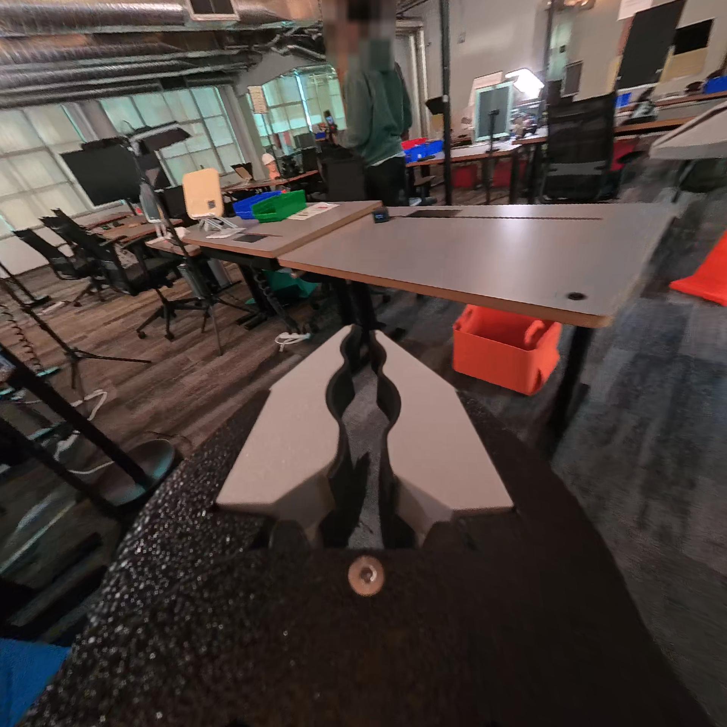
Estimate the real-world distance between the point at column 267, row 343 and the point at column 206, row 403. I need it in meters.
0.64
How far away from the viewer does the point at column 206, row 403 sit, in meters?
1.91
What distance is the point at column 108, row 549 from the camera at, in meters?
1.26
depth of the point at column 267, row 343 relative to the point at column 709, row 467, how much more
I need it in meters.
1.30
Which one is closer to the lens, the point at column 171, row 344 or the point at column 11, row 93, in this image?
point at column 171, row 344
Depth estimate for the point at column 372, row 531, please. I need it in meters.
1.11
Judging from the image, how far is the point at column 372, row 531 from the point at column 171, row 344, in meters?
2.43
